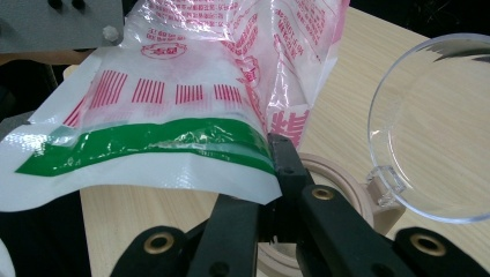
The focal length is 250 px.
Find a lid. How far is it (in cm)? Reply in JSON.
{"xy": [422, 77], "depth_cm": 13.1}
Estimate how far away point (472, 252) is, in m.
0.207
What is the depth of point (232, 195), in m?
0.071
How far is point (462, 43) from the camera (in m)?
0.106
